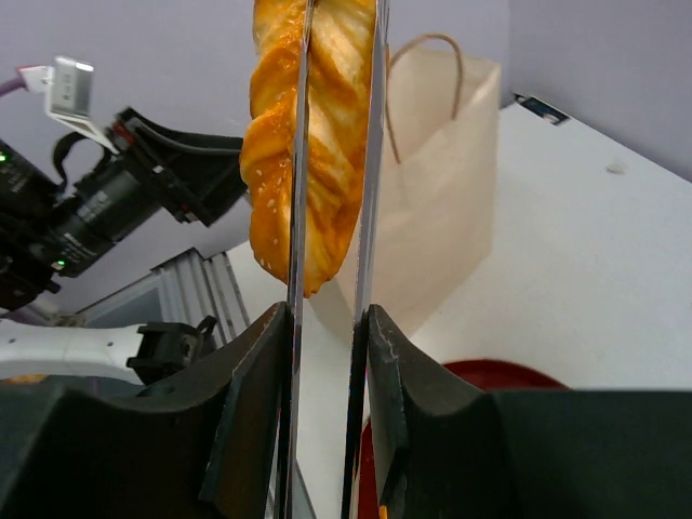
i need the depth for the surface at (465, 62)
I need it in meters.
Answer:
It's about 0.445 metres away.
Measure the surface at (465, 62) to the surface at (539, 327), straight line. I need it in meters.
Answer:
Roughly 0.343 metres.
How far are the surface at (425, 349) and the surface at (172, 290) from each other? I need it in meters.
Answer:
About 0.487 metres, straight-line.
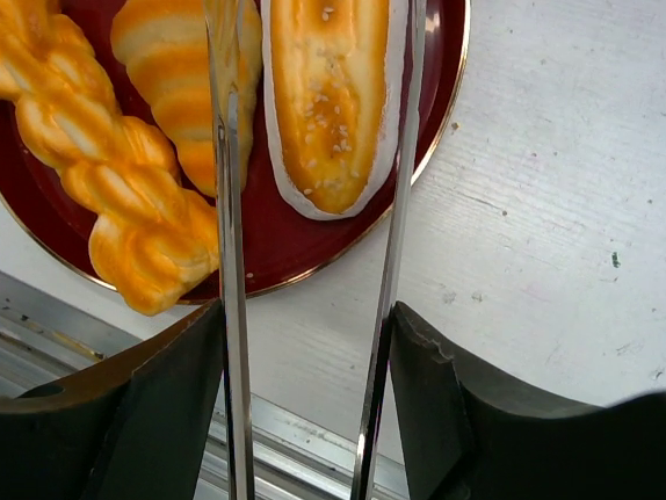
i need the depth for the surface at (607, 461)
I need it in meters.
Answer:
It's about 0.040 metres away.
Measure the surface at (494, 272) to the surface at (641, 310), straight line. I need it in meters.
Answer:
Roughly 0.077 metres.
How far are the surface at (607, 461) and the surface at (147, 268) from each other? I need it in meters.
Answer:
About 0.233 metres, straight-line.
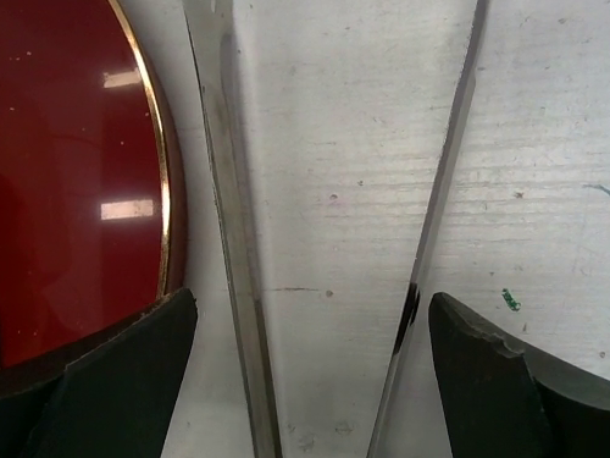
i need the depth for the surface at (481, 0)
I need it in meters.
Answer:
It's about 0.162 metres away.
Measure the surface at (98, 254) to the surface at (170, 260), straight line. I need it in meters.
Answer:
Roughly 0.049 metres.
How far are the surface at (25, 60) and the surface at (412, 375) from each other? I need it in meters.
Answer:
About 0.206 metres, straight-line.
